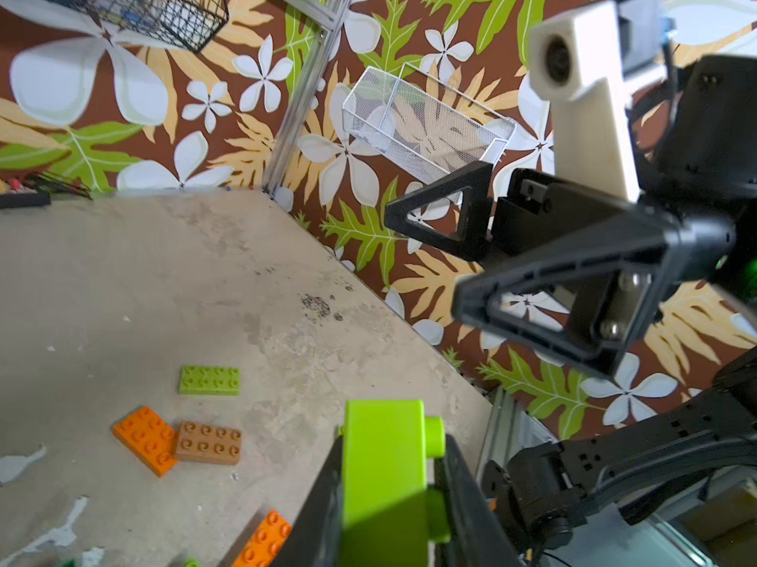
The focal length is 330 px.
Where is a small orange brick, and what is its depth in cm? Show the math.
Position in the image: (142, 430)
Endpoints: (127, 417), (175, 462)
Size in the image = √((175 - 127)² + (462 - 417)²) = 66 px
True size ≈ 6.3 cm
Distance from the camera = focal length × true size / size in the image = 330 × 6.3 / 66 = 31.5 cm
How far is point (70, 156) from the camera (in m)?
0.493
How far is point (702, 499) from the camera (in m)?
0.610
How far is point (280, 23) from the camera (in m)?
0.635
